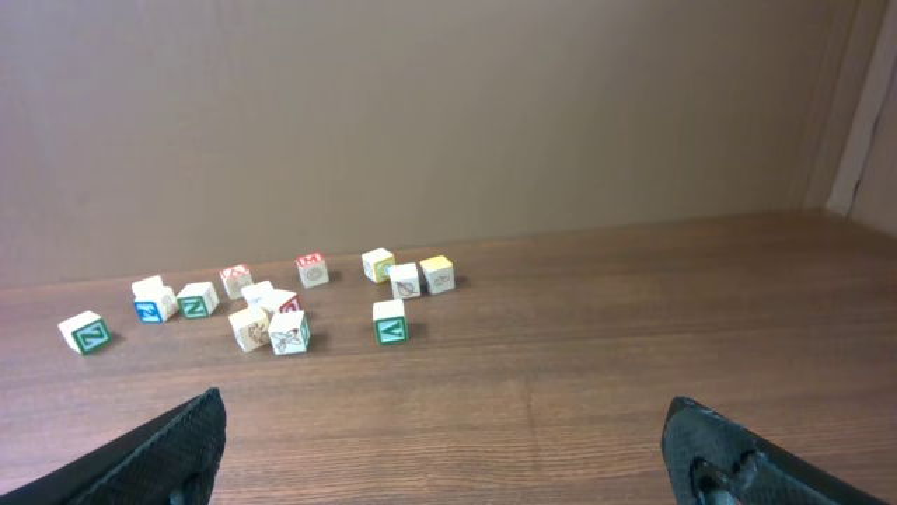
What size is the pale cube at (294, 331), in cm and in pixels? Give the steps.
Actual size ≈ 3.6 cm
Edges: (270, 335), (309, 330)
Size in the image = √((309 − 270)² + (335 − 330)²) = 39 px
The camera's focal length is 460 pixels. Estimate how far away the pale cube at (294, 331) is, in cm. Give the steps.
Distance = focal length × actual size ÷ size in the image = 460 × 3.6 ÷ 39 = 42.5 cm
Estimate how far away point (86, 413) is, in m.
0.39
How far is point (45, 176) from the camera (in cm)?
58.6
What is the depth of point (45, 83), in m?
0.54
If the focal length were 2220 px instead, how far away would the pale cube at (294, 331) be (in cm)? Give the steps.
Distance = focal length × actual size ÷ size in the image = 2220 × 3.6 ÷ 39 = 204.9 cm
